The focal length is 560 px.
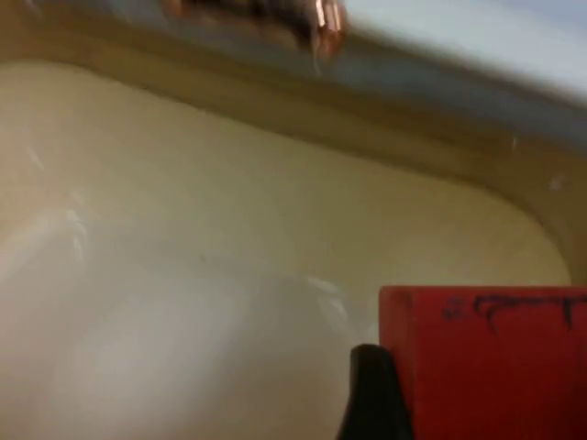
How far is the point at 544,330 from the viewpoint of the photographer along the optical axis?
86mm

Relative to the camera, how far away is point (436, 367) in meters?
0.086

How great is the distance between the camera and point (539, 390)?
0.084 metres

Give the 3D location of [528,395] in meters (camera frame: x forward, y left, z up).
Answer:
(0.083, -0.035, -0.024)

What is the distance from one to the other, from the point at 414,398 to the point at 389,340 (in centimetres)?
2.2

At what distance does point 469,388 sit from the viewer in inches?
3.32

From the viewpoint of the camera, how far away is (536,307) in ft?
0.284

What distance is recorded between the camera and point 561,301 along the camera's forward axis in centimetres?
8.7

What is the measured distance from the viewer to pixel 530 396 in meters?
0.083

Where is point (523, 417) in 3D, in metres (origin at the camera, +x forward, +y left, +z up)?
(0.083, -0.034, -0.027)

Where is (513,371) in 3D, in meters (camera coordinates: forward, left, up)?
(0.084, -0.033, -0.020)

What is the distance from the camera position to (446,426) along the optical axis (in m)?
0.083

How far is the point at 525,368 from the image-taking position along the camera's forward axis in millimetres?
84

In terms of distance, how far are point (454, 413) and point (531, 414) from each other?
0.011m

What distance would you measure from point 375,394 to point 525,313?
2.7 cm
